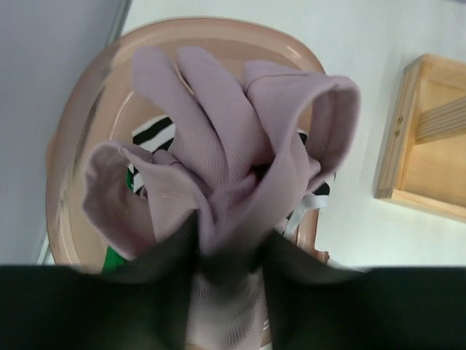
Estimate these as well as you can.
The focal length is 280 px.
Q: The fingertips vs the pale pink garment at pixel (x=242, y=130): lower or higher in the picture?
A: lower
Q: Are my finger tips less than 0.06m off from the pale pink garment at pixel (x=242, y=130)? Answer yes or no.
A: yes
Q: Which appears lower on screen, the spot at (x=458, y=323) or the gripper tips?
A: the spot at (x=458, y=323)
